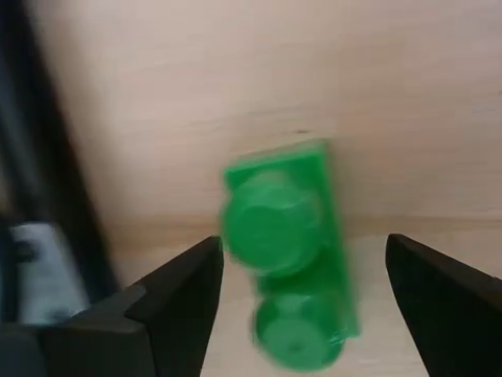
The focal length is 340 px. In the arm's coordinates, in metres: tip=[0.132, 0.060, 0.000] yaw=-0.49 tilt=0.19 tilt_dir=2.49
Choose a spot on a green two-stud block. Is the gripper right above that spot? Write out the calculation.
Green two-stud block: pixel (287, 267)
Where the gripper would land: (304, 250)
Gap right in the image ≈ -0.002 m
Gap up in the image ≈ 0.006 m, after correcting for the viewing angle (in raw pixels, the point is below the landing spot)
Image right, in the arm's axes = (cos(yaw), sin(yaw)) = (cos(-0.49), sin(-0.49)) = (0.882, -0.471)
Image up, in the arm's axes = (-sin(yaw), cos(yaw)) = (0.471, 0.882)
Move = gap right × image right + gap up × image up = -0.002 × (0.882, -0.471) + 0.006 × (0.471, 0.882) = (0.001, 0.006) m
Goal = tip + move = (0.132, 0.060) + (0.001, 0.006) = (0.133, 0.066) m
Length of the move = √(0.001² + 0.006²) = 0.006 m
Lined up (within 0.02 m)? 0.006 < 0.02, so yes
